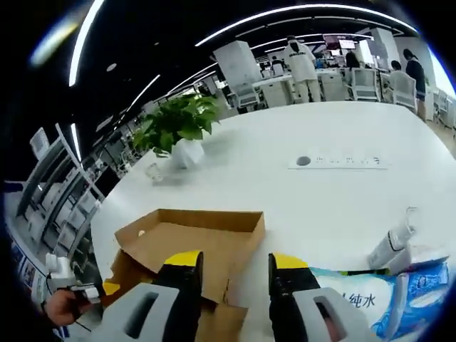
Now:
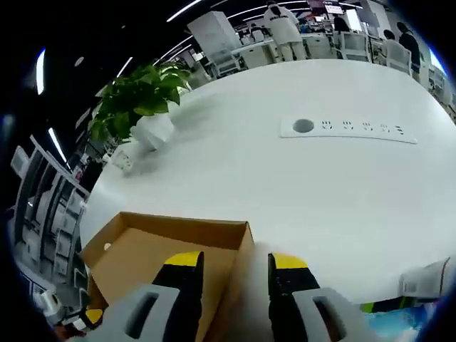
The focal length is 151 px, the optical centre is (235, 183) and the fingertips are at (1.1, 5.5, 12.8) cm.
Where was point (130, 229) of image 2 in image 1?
[161, 223]
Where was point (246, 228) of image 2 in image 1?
[262, 214]
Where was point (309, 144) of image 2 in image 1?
[308, 175]
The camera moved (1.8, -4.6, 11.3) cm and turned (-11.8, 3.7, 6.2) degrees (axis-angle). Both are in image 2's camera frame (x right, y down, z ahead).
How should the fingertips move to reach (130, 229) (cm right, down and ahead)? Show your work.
In image 1: (161, 223)
Lens distortion: too large to triangulate
Depth ≈ 25.1 cm
Right of the camera ≈ -22.4 cm
Down from the camera ≈ 9.8 cm
Offset = (right, down, depth) - fingertips = (-22.4, 9.8, 25.1) - (1.1, 5.5, 12.8) = (-23.5, 4.3, 12.3) cm
Between the fingers? no
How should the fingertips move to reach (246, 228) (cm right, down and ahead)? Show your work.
In image 1: (262, 214)
Lens distortion: small
With the camera's turn undone = (262, 214) rotated by (11.8, -3.7, -6.2) degrees = (253, 180)
Parallax in y = 180 - 228 = -48 px
Pixels from centre = 180 - 183 = -3 px
Depth = (focal length × move down - pixels from centre × move ahead) / parallax = (151 × (-4.6) - (-3) × 11.3) / (-48) = (-694.6 - (-33.9)) / (-48) = -660.7 / (-48) = 13.8 cm
Right of the camera = (x - centre x) × depth / focal length = (246 - 235) × 13.8 / 151 = 1.0 cm
Down from the camera = (y - centre y) × depth / focal length = (228 - 183) × 13.8 / 151 = 4.1 cm
Offset = (right, down, depth) - fingertips = (1.0, 4.1, 13.8) - (1.1, 5.5, 12.8) = (-0.1, -1.4, 1.0) cm
Between the fingers? maybe
